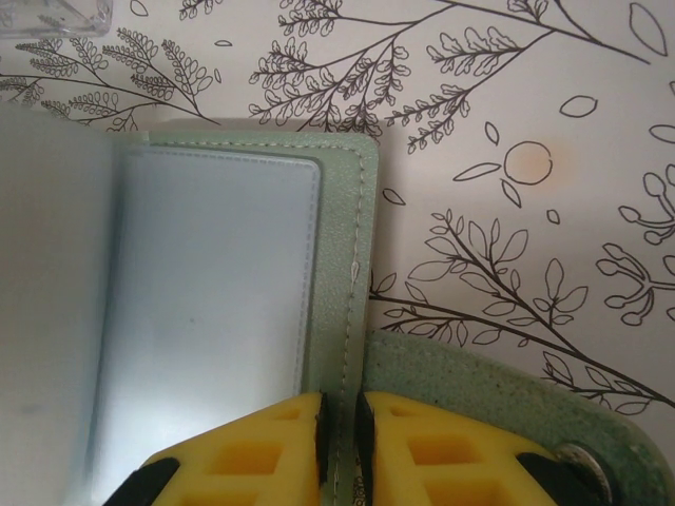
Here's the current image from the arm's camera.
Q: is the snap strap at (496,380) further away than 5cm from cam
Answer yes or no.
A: Yes.
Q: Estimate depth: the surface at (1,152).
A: I'd say 8cm.
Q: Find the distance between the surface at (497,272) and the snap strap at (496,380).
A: Around 2cm.
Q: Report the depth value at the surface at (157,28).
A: Its depth is about 11cm.
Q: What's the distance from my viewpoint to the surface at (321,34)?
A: The surface at (321,34) sits about 9cm away.
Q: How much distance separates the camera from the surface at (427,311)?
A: 9cm or so.
